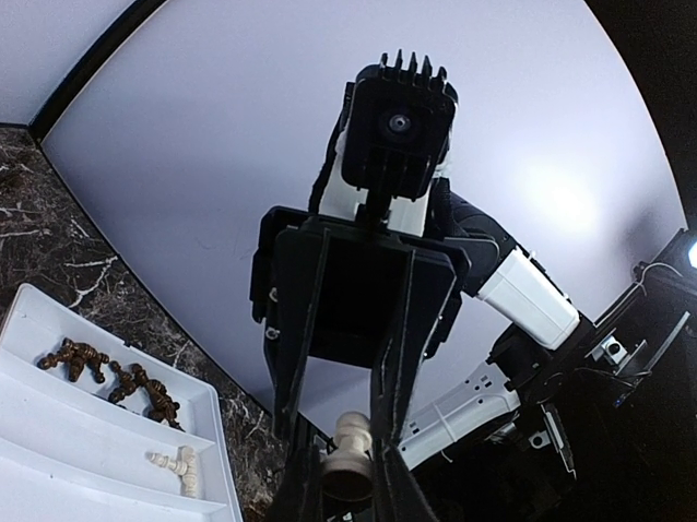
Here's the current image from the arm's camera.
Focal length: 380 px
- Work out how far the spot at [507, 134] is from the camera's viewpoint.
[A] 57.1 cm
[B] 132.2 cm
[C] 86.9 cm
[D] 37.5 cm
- A
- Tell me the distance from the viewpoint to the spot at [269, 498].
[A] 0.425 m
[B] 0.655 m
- A
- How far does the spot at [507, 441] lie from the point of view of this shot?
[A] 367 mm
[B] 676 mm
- B
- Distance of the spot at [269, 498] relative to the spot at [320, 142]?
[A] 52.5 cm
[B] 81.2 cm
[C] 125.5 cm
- A
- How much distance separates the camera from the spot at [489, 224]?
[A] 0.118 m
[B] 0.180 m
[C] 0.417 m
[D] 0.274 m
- D
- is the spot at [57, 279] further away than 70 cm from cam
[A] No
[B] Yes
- A
